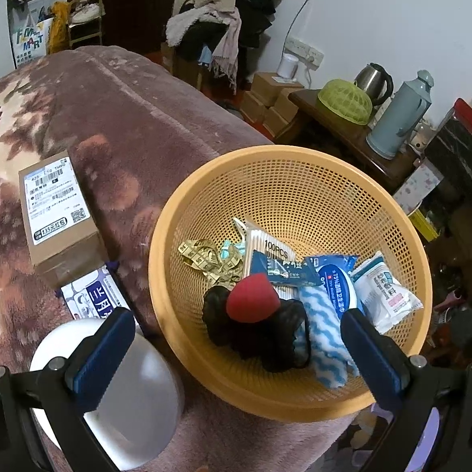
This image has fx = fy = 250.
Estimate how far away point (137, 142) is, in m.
0.375
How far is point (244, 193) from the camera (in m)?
0.285
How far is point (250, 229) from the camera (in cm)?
26.3
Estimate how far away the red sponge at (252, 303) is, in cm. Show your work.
Actual size ~ 3.8 cm
Edge pixels: (239, 281), (262, 320)
Size in pixels = sqrt((262 - 239)**2 + (320 - 281)**2) = 45 px
Distance = focal length * actual size / size in pixels = 250 * 3.8 / 45 = 21.1 cm
